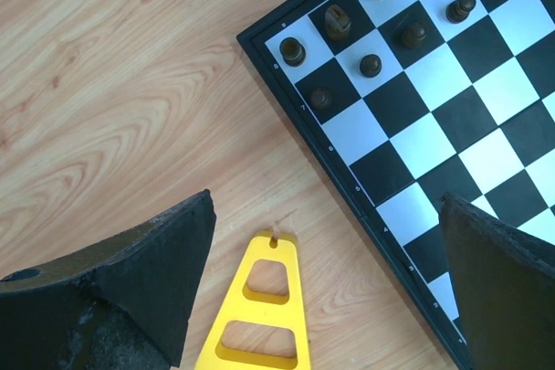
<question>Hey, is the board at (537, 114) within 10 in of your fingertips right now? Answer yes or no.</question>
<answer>yes</answer>
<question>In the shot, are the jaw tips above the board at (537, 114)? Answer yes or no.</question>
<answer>no</answer>
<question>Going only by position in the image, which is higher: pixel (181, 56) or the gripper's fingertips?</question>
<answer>pixel (181, 56)</answer>
